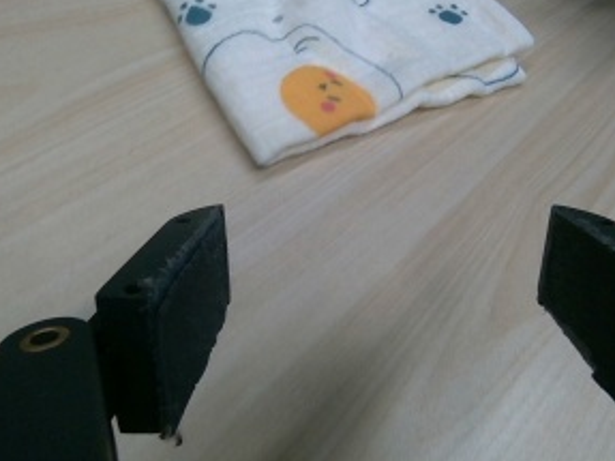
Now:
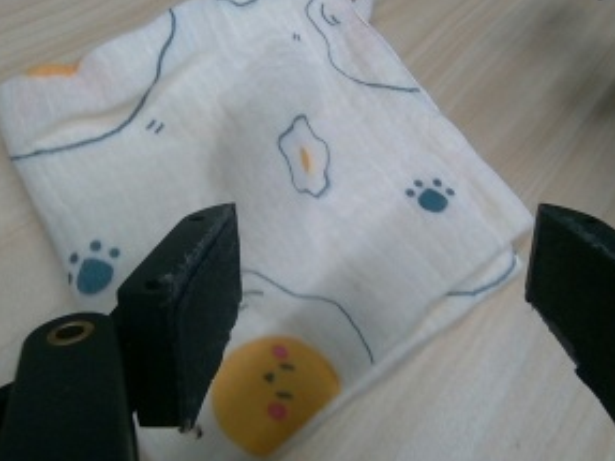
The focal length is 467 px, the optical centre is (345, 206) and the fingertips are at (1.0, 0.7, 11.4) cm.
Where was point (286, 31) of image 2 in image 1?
out of view
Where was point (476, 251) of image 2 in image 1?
[485, 47]
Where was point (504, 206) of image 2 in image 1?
[508, 25]
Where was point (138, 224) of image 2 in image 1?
out of view
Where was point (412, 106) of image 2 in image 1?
out of view
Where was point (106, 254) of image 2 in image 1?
[206, 5]
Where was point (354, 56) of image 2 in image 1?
out of view
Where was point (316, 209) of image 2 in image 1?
[360, 12]
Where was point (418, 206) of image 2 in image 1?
[439, 19]
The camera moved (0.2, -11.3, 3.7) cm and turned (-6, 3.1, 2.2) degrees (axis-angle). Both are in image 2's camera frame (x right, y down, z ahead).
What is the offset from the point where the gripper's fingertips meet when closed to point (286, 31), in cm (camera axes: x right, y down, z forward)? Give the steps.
Match in image 1: out of view, so can't triangulate
Depth by eye ≈ 19.5 cm
Right of the camera = (x - centre x) · depth / focal length = (286 - 345) · 19.5 / 467 = -2.5 cm
Down from the camera = (y - centre y) · depth / focal length = (31 - 206) · 19.5 / 467 = -7.3 cm
From the fingertips = (right, down, depth) - fingertips = (-2.5, -7.3, 19.5) - (1.0, 0.7, 11.4) = (-3.5, -8.0, 8.1) cm
Between the fingers? no
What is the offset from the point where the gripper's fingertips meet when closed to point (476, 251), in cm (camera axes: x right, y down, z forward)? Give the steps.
Match in image 1: (485, 47)
Lens distortion: small
Corrected for the turn = (485, 47) rotated by (6, -3.1, -2.2) degrees = (456, -12)
Disparity in y = -12 - 251 = -263 px
Pixels from centre = -12 - 206 = -218 px
Depth = (focal length · move down - pixels from centre · move ahead) / disparity = (467 · (-11.3) - (-218) · 3.7) / (-263) = (-5277.1 - (-806.6)) / (-263) = -4470.5 / (-263) = 17.0 cm
Right of the camera = (x - centre x) · depth / focal length = (476 - 345) · 17.0 / 467 = 4.8 cm
Down from the camera = (y - centre y) · depth / focal length = (251 - 206) · 17.0 / 467 = 1.6 cm
From the fingertips = (right, down, depth) - fingertips = (4.8, 1.6, 17.0) - (1.0, 0.7, 11.4) = (3.8, 0.9, 5.6) cm
Between the fingers? no
